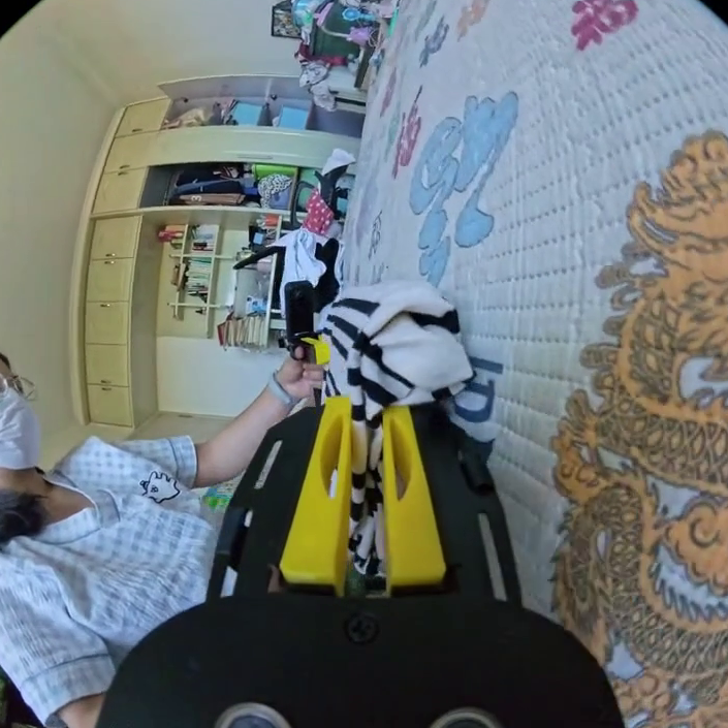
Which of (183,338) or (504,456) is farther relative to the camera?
(183,338)

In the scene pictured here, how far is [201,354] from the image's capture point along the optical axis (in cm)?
313.0

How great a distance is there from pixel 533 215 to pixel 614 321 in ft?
0.218

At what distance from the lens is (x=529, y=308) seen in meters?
0.112

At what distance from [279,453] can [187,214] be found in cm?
328.0

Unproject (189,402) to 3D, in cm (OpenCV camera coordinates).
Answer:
(-217.1, 41.7, 319.1)

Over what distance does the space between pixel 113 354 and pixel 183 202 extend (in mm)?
1739

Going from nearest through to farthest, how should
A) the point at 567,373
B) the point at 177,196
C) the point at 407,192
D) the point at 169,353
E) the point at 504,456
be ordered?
the point at 567,373 < the point at 504,456 < the point at 407,192 < the point at 177,196 < the point at 169,353

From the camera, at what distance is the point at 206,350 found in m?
3.130

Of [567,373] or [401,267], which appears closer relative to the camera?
[567,373]

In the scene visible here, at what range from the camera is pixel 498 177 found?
135mm

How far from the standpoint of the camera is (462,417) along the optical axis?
0.152 meters

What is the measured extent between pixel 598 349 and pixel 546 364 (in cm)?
2.4

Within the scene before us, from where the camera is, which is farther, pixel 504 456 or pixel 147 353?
pixel 147 353

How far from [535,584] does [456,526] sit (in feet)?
0.183

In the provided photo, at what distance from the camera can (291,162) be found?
7.813ft

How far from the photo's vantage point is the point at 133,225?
87.84 inches

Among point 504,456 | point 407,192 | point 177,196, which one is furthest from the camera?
point 177,196

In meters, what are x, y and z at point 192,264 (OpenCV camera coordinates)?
(-1.888, -1.157, 2.836)

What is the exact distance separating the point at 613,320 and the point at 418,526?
8.5cm

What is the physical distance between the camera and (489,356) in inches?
5.31

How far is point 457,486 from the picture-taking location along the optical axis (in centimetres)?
7.5

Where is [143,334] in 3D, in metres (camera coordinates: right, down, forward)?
(-2.462, -0.416, 2.699)
